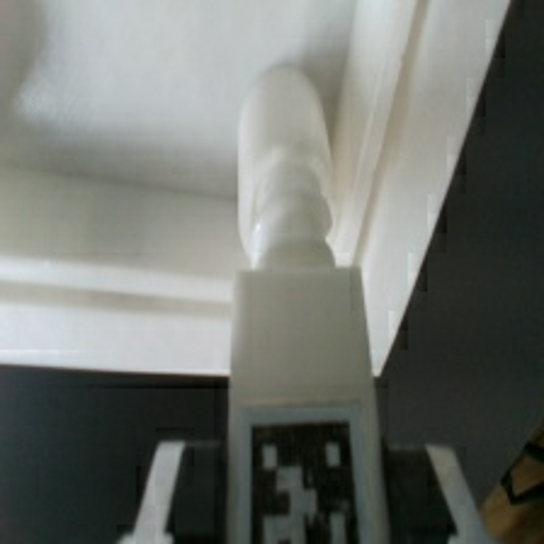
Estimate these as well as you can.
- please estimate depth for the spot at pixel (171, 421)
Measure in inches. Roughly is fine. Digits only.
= 9
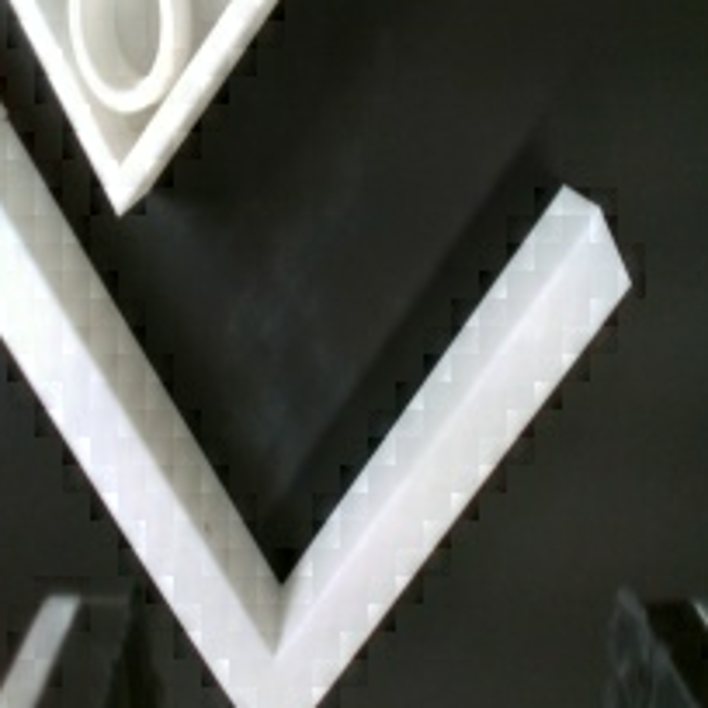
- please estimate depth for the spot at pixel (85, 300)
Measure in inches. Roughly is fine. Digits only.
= 8
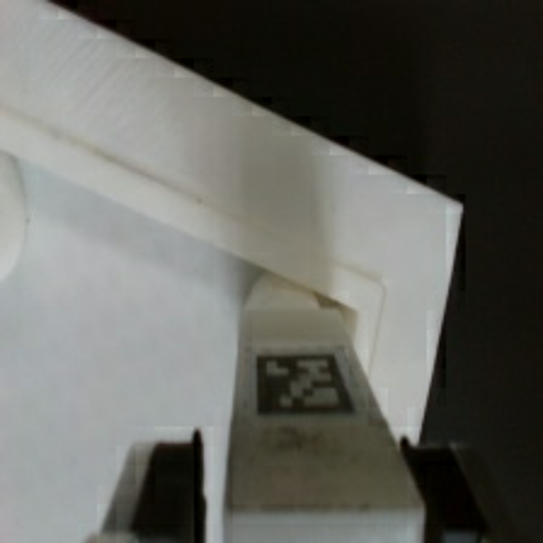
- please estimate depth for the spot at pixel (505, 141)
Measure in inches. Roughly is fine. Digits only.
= 6
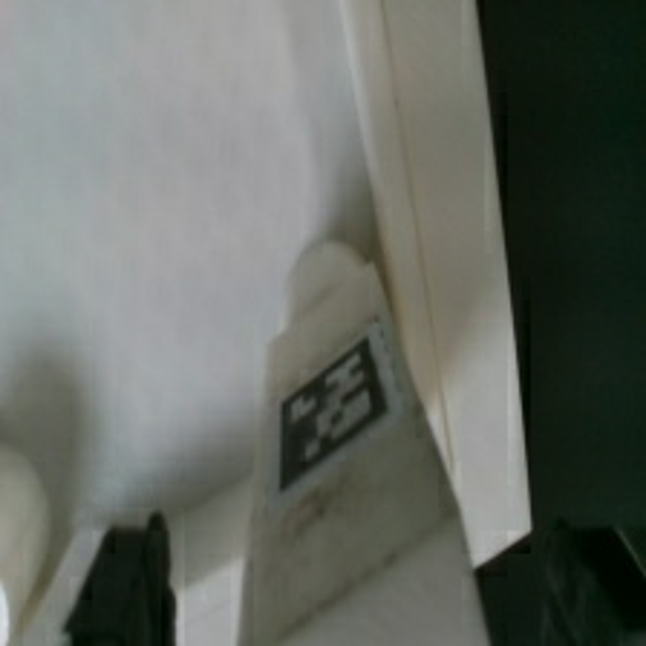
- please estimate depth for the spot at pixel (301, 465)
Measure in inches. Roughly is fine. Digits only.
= 3
